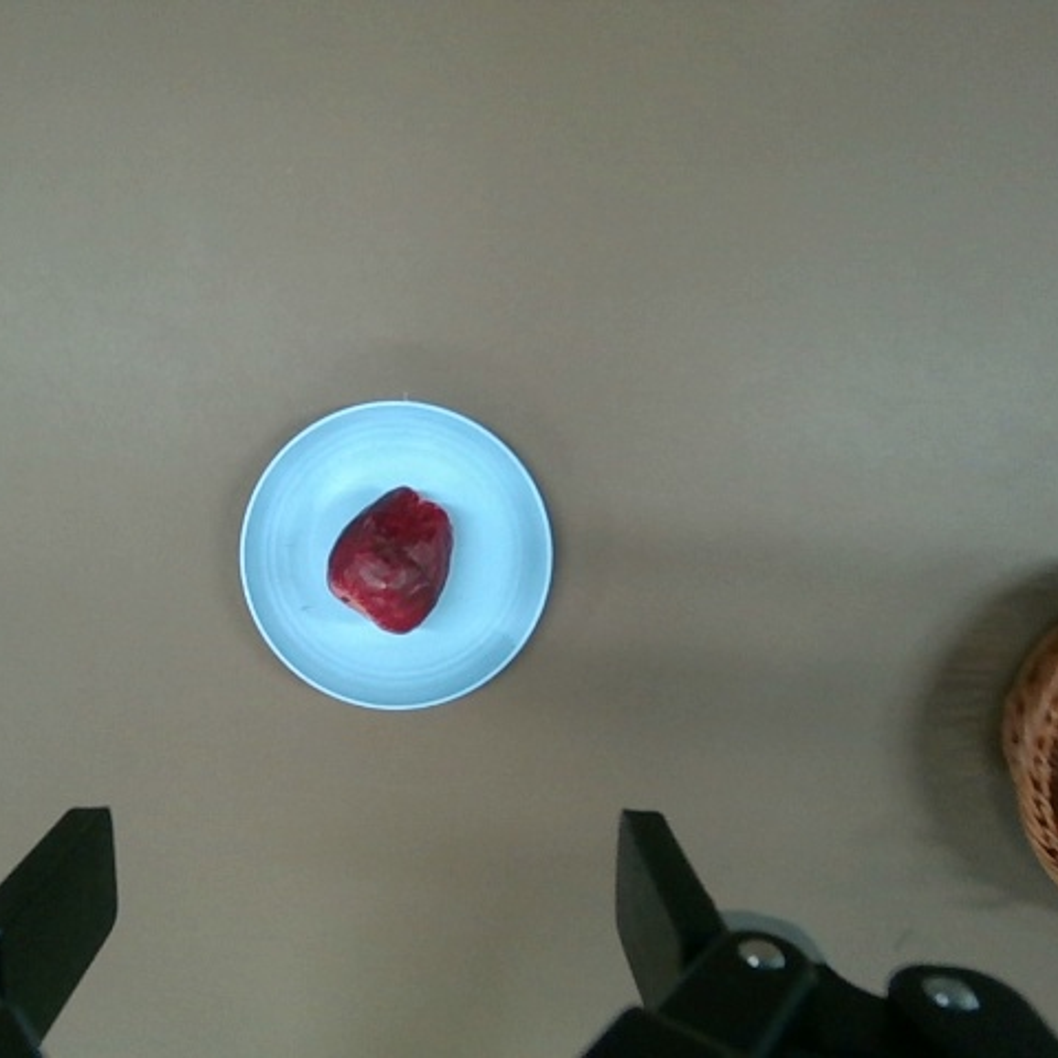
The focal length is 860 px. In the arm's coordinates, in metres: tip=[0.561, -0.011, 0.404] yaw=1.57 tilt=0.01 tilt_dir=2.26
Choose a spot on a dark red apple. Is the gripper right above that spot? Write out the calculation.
Dark red apple: pixel (391, 560)
Where the gripper would land: (397, 606)
Offset right in the image: about -0.002 m
Offset up in the image: about 0.026 m
Image right, in the arm's axes = (cos(yaw), sin(yaw)) = (cos(1.57), sin(1.57)) = (0.001, 1.000)
Image up, in the arm's axes = (-sin(yaw), cos(yaw)) = (-1.000, 0.001)
Move = offset right * image right + offset up * image up = -0.002 * (0.001, 1.000) + 0.026 * (-1.000, 0.001) = (-0.026, -0.002) m
Target = tip + move = (0.561, -0.011) + (-0.026, -0.002) = (0.535, -0.013) m
Distance to move = sqrt((-0.026)^2 + (-0.002)^2) = 0.026 m
Lined up (within 0.02 m)? 0.026 >= 0.02, so no
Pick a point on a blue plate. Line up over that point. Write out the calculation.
Blue plate: pixel (371, 450)
Where the gripper would land: (397, 606)
Offset right in the image: about -0.016 m
Offset up in the image: about 0.087 m
Image right, in the arm's axes = (cos(yaw), sin(yaw)) = (cos(1.57), sin(1.57)) = (0.001, 1.000)
Image up, in the arm's axes = (-sin(yaw), cos(yaw)) = (-1.000, 0.001)
Move = offset right * image right + offset up * image up = -0.016 * (0.001, 1.000) + 0.087 * (-1.000, 0.001) = (-0.087, -0.016) m
Target = tip + move = (0.561, -0.011) + (-0.087, -0.016) = (0.474, -0.027) m
Distance to move = sqrt((-0.087)^2 + (-0.016)^2) = 0.088 m
Already lined up (within 0.02 m)? 0.088 >= 0.02, so no
